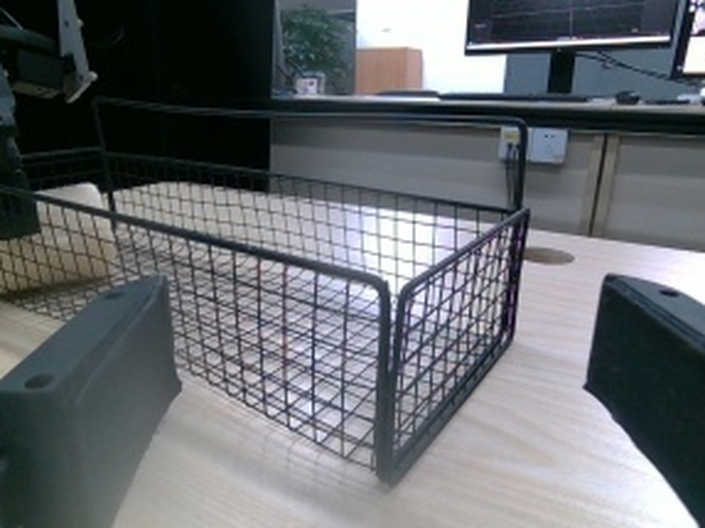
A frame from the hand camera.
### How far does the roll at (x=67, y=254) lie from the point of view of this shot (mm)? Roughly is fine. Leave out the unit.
352

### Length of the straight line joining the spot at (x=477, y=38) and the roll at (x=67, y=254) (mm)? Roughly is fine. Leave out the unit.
1034

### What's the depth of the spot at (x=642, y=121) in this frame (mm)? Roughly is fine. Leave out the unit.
858

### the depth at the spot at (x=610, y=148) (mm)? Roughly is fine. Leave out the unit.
909

